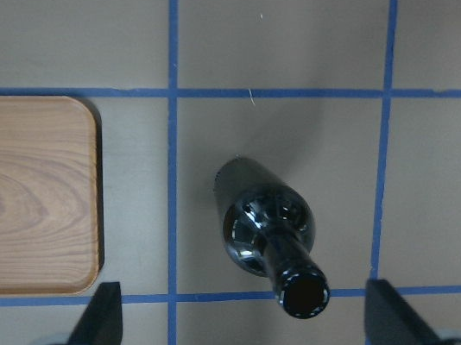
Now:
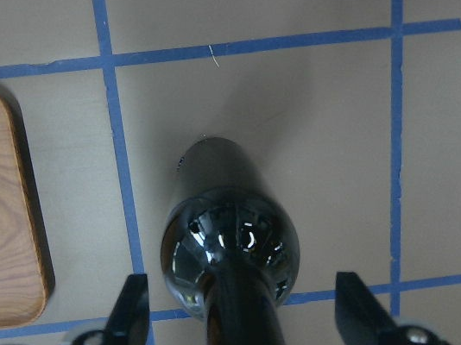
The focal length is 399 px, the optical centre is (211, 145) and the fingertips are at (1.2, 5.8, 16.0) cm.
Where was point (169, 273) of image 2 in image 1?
[229, 240]
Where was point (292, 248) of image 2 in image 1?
[311, 232]
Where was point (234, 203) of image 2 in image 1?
[274, 194]
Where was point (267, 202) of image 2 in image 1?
[297, 196]
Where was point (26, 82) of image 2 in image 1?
[109, 101]
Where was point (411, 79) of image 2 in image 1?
[395, 130]
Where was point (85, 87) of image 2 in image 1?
[153, 110]
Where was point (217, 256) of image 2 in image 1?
[264, 224]
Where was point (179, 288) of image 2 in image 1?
[236, 247]
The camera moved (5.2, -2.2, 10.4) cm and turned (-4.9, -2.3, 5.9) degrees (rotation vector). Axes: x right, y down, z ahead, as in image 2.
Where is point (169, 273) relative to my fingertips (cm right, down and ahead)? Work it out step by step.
Match in image 1: (229, 240)
Lens distortion: small
Corrected for the turn = (229, 240) rotated by (4.9, 2.3, -5.9) degrees = (252, 202)
Disparity in x = 252 − 169 = 83 px
Pixels from centre = 252 − 211 = 41 px
Depth = (focal length × move right − pixels from centre × move ahead) ÷ disparity = (399 × 5.2 − 41 × 10.4) ÷ 83 = (2074.8 − 426.4) ÷ 83 = 1648.4 ÷ 83 = 19.9 cm
Right of the camera = (x − centre x) × depth ÷ focal length = (169 − 211) × 19.9 ÷ 399 = -2.1 cm
Down from the camera = (y − centre y) × depth ÷ focal length = (273 − 145) × 19.9 ÷ 399 = 6.4 cm
Offset = (right, down, depth) − fingertips = (-2.1, 6.4, 19.9) − (1.2, 5.8, 16.0) = (-3.3, 0.6, 3.9) cm
If I closed now, would that point be between the fingertips? no
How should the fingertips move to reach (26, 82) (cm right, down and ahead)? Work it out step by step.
Match in image 1: (109, 101)
Lens distortion: small
Corrected for the turn = (109, 101) rotated by (4.9, 2.3, -5.9) degrees = (119, 77)
Disparity in x = 119 − 26 = 93 px
Pixels from centre = 119 − 211 = -92 px
Depth = (focal length × move right − pixels from centre × move ahead) ÷ disparity = (399 × 5.2 − (-92) × 10.4) ÷ 93 = (2074.8 − (-956.8)) ÷ 93 = 3031.6 ÷ 93 = 32.6 cm
Right of the camera = (x − centre x) × depth ÷ focal length = (26 − 211) × 32.6 ÷ 399 = -15.1 cm
Down from the camera = (y − centre y) × depth ÷ focal length = (82 − 145) × 32.6 ÷ 399 = -5.1 cm
Offset = (right, down, depth) − fingertips = (-15.1, -5.1, 32.6) − (1.2, 5.8, 16.0) = (-16.3, -10.9, 16.6) cm
If I closed now, would that point be between the fingertips? no
